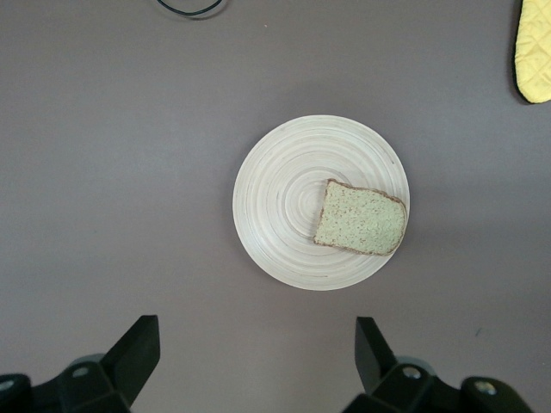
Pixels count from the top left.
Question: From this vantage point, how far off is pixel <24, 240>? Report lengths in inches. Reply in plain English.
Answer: The depth of pixel <24, 240> is 25.0in.

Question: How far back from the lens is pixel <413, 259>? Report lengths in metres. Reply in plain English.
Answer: The depth of pixel <413, 259> is 0.615m.

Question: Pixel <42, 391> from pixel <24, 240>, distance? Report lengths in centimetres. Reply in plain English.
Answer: The estimated distance from pixel <24, 240> to pixel <42, 391> is 67.2cm.

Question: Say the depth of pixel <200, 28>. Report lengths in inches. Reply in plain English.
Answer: Pixel <200, 28> sits 22.7in from the camera.

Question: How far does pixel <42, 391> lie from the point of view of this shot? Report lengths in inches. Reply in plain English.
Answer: From where the picture was taken, pixel <42, 391> is about 4.1in away.

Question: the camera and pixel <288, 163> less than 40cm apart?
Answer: no

